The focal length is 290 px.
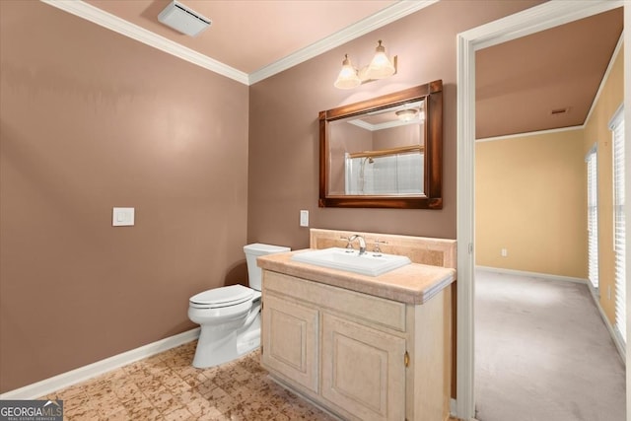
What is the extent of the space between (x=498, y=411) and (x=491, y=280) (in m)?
3.58

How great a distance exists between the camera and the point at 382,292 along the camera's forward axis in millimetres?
1291

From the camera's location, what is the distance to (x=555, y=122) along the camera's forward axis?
4.36 meters

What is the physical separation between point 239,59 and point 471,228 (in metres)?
2.34

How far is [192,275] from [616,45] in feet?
12.9

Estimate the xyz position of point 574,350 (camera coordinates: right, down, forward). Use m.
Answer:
(2.12, 1.15, 2.36)

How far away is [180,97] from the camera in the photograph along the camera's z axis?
7.97ft

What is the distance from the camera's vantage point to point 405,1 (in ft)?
5.96

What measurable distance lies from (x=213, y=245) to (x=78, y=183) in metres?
1.10

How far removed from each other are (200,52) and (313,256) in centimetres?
202

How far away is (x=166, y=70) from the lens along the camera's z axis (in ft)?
7.66

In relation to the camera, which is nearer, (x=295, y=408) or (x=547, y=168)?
(x=295, y=408)

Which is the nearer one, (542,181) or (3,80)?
(3,80)

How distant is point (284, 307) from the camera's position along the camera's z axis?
172 cm

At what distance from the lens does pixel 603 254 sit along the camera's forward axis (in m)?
3.19

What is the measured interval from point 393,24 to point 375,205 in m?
1.21

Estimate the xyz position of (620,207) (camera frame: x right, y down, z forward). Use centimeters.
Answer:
(262, -3, 248)

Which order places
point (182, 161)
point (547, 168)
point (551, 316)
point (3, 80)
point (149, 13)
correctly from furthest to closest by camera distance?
point (547, 168) → point (551, 316) → point (182, 161) → point (149, 13) → point (3, 80)

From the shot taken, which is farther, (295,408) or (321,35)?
(321,35)

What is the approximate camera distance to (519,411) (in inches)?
65.2

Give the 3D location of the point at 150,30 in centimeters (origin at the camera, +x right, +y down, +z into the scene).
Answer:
(-124, -135, 216)

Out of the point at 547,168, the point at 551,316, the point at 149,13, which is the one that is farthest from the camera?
the point at 547,168

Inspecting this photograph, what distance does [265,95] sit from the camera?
2770mm
